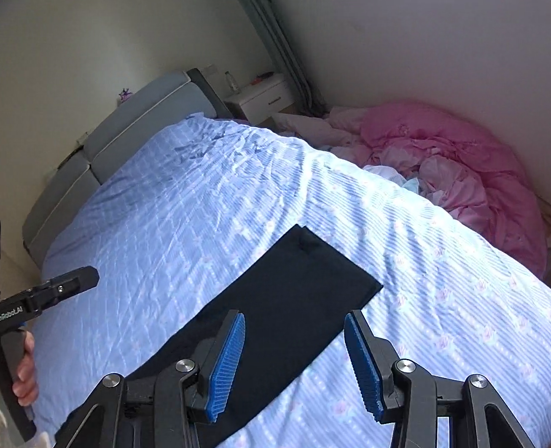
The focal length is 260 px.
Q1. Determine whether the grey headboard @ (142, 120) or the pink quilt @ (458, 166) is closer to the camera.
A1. It looks like the pink quilt is nearer.

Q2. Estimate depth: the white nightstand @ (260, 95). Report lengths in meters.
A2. Roughly 1.702 m.

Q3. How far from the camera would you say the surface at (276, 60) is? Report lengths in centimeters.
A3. Somewhere near 158.0 cm.

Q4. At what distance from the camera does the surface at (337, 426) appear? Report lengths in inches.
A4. Estimated at 9.5 in.

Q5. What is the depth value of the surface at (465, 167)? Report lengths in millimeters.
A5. Maybe 792 mm.

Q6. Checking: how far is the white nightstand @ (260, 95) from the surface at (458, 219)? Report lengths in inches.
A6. roughly 60.3 in

